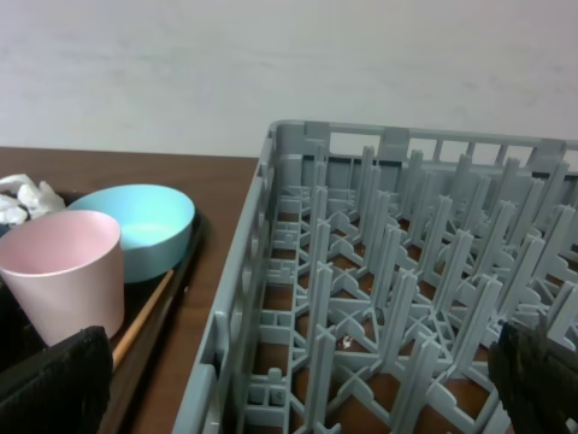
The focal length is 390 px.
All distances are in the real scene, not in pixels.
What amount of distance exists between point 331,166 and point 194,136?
239mm

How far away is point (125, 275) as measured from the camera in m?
0.328

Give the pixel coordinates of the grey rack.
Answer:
(419, 265)

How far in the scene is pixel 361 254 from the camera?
40.5cm

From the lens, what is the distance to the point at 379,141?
45.2 cm

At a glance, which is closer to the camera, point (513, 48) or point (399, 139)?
point (399, 139)

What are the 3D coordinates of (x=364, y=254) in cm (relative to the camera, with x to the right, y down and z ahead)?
(7.4, 3.7, 38.5)

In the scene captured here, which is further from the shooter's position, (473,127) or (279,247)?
(473,127)

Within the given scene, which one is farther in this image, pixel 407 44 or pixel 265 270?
pixel 407 44

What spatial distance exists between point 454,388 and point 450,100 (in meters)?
0.436

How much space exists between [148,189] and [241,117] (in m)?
0.227

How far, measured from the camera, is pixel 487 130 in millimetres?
592

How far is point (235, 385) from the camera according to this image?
212mm

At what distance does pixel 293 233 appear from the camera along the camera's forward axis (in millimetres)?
416

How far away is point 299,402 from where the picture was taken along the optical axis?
0.250m

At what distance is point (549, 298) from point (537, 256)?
88mm

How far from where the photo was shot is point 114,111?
580mm

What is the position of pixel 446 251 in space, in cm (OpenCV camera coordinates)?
(15.5, 3.4, 38.1)
